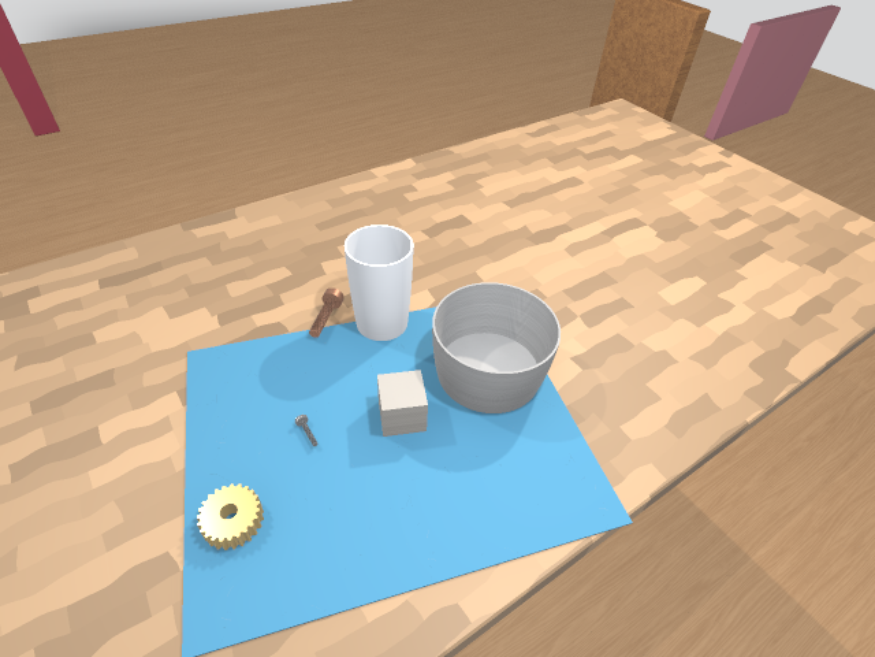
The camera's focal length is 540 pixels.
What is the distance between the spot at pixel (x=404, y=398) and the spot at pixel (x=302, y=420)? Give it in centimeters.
10.0
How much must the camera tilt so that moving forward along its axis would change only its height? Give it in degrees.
45
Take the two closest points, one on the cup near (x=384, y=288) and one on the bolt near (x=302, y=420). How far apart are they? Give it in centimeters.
11.8
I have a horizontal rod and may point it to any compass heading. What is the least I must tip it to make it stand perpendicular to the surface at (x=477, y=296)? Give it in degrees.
3
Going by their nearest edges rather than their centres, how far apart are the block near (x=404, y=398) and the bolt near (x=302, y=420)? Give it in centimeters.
5.9
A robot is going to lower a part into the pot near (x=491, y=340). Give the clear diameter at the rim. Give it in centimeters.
11.8
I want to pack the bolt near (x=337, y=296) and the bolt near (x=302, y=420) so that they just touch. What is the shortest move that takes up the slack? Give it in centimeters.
10.1
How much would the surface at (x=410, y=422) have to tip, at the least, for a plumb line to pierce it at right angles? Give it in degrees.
90
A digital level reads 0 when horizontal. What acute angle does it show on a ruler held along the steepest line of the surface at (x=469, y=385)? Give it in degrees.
85
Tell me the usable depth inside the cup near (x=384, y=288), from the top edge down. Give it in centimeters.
10.6
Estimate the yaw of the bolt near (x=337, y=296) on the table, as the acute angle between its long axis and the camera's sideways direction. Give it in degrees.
78
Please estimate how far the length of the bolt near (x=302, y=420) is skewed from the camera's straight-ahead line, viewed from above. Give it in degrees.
36
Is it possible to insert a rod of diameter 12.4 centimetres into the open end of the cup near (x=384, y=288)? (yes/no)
no
